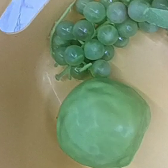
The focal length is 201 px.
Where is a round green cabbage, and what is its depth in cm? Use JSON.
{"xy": [103, 123], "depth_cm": 13.4}
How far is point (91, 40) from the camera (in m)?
0.17
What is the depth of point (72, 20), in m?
0.18
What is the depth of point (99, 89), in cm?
14.2
